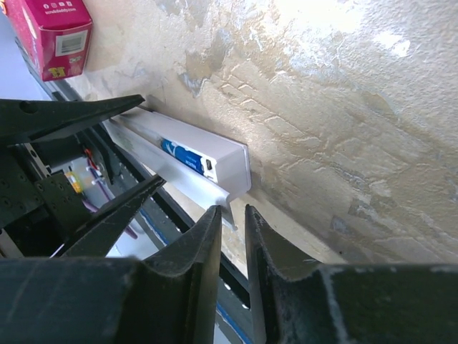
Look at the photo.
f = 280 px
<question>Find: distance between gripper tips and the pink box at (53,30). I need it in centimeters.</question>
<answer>approx. 20.3 cm</answer>
